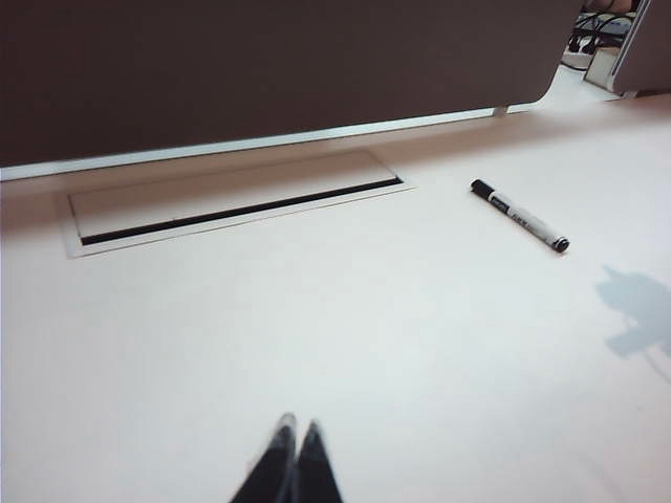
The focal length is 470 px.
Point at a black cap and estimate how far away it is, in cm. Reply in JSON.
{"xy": [478, 186], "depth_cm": 61.5}
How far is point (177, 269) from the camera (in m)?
0.434
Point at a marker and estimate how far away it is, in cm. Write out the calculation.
Pixel: (504, 204)
Edges: (472, 181), (567, 248)
Size in the image = sqrt((567 - 472)**2 + (248 - 181)**2) = 116 px
Actual size ~ 14.7 cm
Distance from the camera = focal length * actual size / size in the image = 470 * 14.7 / 116 = 59.6 cm
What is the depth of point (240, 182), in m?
0.567
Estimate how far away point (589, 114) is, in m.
0.930
